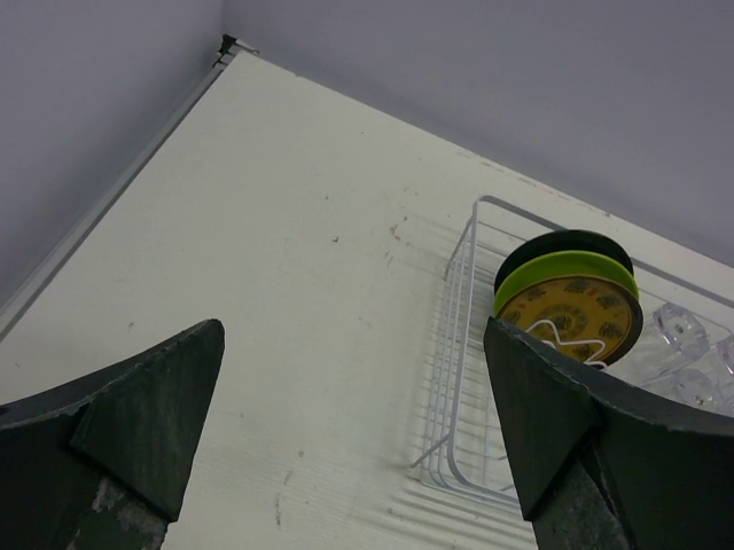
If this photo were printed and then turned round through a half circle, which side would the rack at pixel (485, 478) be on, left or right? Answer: left
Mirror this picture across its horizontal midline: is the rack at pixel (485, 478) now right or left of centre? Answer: right
